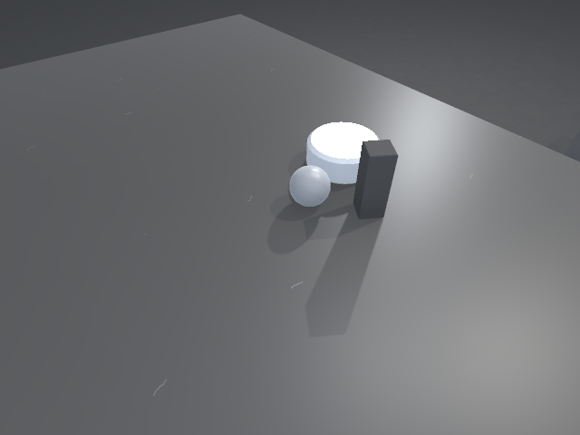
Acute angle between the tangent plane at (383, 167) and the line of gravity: 0°
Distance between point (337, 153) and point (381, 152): 81 mm
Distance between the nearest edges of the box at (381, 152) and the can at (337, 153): 28 mm
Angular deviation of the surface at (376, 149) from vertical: 90°
